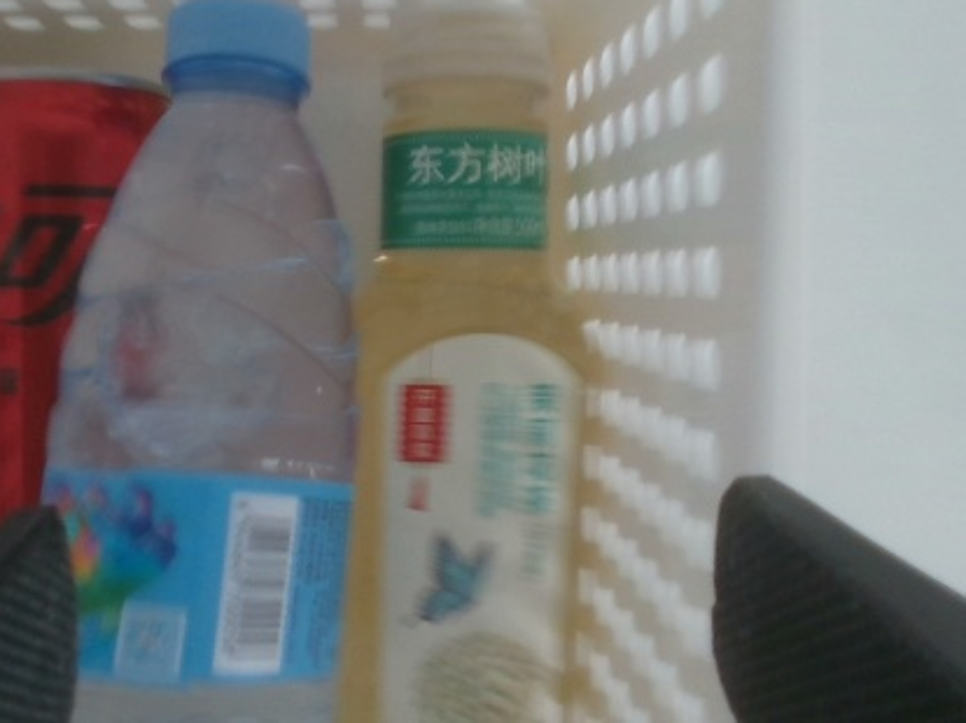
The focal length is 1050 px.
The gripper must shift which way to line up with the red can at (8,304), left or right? left
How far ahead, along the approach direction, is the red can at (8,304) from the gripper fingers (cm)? 12.5
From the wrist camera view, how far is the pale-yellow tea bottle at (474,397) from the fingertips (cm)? 11.1
